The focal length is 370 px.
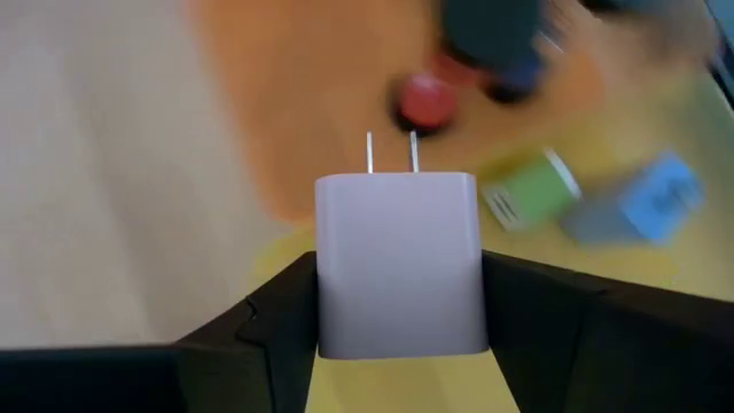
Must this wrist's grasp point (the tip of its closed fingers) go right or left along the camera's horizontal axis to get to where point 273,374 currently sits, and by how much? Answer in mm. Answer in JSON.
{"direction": "left", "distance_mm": 26}

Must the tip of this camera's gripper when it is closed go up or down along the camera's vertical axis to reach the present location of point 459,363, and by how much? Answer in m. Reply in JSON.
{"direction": "down", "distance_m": 0.076}

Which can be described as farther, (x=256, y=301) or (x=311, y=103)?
(x=311, y=103)

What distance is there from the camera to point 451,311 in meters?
0.09

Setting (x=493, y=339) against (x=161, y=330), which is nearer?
(x=493, y=339)

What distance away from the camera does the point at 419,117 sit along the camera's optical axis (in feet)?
0.75

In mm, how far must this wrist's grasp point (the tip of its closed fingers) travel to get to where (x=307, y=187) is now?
133

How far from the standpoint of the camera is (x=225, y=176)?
0.23 m

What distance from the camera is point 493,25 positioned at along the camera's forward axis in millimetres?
145

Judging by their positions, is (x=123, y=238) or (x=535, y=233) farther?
(x=535, y=233)

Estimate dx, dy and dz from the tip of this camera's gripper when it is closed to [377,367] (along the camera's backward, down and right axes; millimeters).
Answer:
(-110, 77, -3)

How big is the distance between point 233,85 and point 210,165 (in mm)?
53

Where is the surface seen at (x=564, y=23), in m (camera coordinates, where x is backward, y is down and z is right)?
(-0.264, -0.130, 0.143)

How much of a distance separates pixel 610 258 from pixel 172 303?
27.6 cm

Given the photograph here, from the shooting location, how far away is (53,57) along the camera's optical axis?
224mm

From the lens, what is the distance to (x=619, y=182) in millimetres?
215

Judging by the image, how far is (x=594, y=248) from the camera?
24.6 cm

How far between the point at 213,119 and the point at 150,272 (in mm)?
97

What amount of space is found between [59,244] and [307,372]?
0.20 meters

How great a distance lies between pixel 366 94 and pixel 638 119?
0.633ft

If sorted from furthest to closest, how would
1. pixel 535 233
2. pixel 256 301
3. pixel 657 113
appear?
pixel 657 113
pixel 535 233
pixel 256 301

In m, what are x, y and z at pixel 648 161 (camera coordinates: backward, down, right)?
(-0.257, -0.031, 0.198)

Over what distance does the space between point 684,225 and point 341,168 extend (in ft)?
0.78

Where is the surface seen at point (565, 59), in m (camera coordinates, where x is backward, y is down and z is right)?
(-0.261, -0.103, 0.142)

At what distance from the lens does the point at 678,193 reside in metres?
0.19

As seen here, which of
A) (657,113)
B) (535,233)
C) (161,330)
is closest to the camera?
(161,330)

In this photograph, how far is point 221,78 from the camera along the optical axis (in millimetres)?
233
